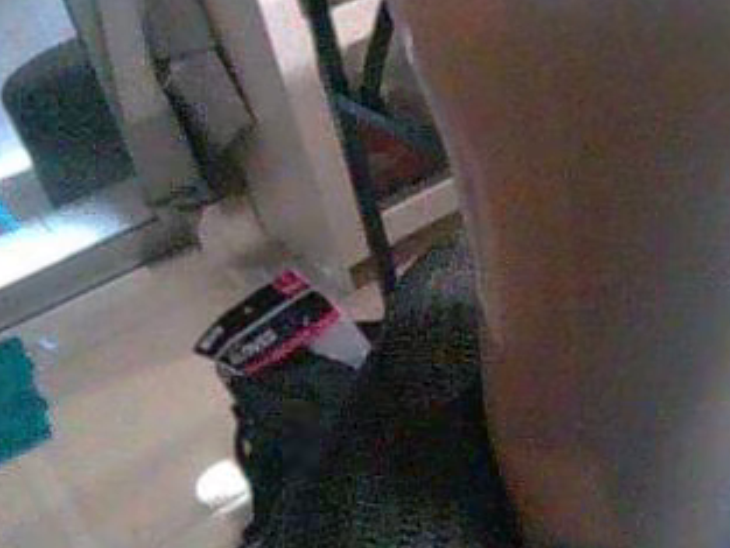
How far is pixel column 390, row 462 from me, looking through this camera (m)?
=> 0.062 m
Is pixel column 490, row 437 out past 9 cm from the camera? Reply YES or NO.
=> NO
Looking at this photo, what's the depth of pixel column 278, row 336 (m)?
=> 0.956 m
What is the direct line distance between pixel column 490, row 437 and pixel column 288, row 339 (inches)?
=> 35.4 in
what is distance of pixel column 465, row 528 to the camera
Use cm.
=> 5.9 cm
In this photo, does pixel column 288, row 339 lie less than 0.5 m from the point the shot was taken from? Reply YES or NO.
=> NO
